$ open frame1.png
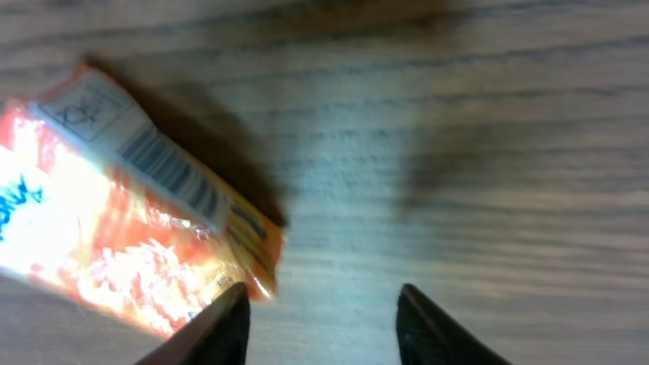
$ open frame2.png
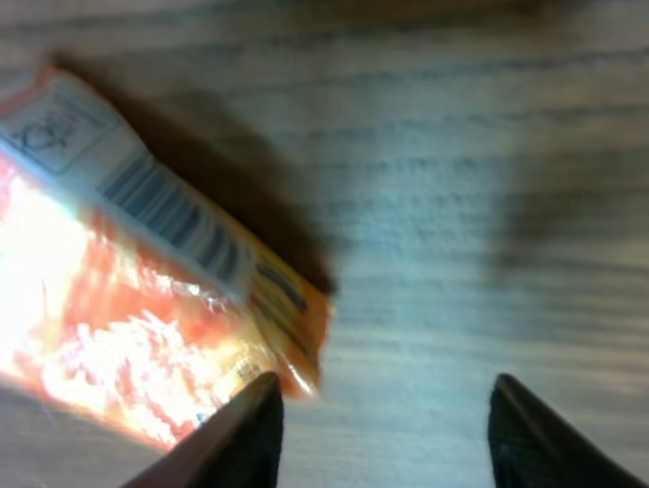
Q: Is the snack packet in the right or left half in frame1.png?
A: left
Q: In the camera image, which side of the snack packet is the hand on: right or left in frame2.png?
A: right
